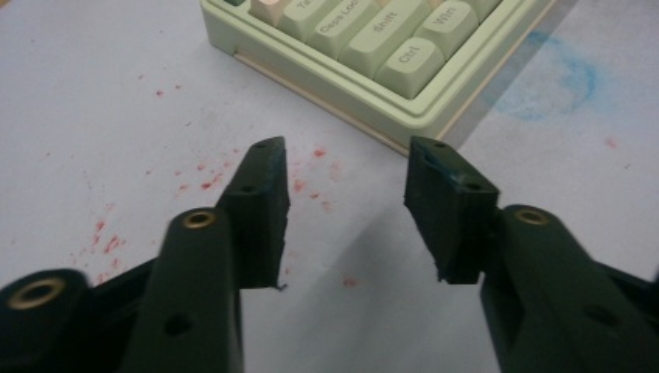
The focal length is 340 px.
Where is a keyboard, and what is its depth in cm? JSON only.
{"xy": [392, 61], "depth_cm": 12.7}
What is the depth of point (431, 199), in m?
0.092
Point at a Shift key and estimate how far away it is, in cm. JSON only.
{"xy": [376, 42], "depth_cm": 13.1}
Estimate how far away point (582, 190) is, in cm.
11.9
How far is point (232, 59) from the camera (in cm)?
19.3
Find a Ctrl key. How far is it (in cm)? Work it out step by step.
Pixel: (415, 62)
Edges: (391, 89), (432, 44)
Span in the image = sqrt((432 - 391)^2 + (89 - 44)^2) = 61 px
Actual span: about 2.2 cm
Distance = focal length * actual span / span in the image = 340 * 2.2 / 61 = 12.3 cm
